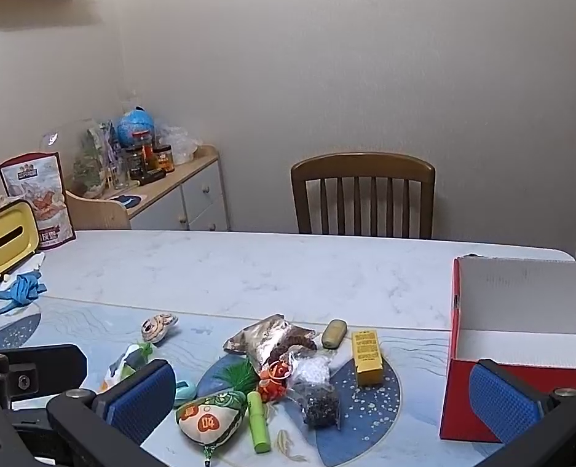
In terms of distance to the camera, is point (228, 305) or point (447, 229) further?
point (447, 229)

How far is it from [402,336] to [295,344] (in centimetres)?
15.2

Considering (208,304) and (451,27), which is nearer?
(208,304)

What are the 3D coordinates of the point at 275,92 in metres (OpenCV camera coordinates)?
(-0.047, -0.469, 1.490)

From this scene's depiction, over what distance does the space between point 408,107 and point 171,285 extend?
0.975 metres

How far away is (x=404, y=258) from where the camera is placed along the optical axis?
2.598 ft

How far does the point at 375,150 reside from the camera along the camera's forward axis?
147.7 cm

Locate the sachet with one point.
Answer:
(211, 419)

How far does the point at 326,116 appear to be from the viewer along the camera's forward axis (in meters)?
1.476

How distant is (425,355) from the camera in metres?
0.544

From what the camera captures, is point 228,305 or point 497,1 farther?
point 497,1

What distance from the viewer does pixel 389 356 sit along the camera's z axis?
21.76 inches

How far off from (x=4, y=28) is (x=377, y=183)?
1.225 metres

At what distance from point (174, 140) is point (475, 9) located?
1065mm

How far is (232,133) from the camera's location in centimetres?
158.1

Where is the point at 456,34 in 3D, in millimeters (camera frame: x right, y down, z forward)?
(508, -626, 1264)

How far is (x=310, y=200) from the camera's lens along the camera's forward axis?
59.40 inches

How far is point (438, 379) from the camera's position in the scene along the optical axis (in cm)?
49.8
